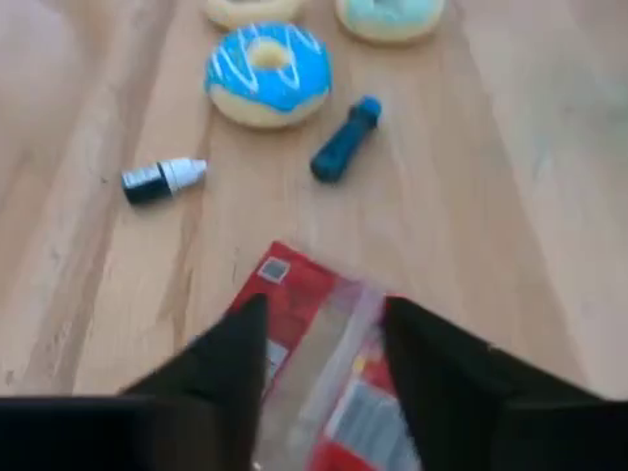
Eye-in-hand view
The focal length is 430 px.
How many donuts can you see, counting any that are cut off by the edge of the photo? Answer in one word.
Three

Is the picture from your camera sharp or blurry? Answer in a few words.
Blurry and soft

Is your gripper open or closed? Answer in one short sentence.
My gripper is open.

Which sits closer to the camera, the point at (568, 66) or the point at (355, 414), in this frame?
point at (355, 414)

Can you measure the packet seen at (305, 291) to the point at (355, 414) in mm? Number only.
62

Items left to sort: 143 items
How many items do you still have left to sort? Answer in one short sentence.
I have 143 items left to sort.

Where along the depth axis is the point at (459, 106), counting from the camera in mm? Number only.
293

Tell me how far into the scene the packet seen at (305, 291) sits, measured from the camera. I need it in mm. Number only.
216

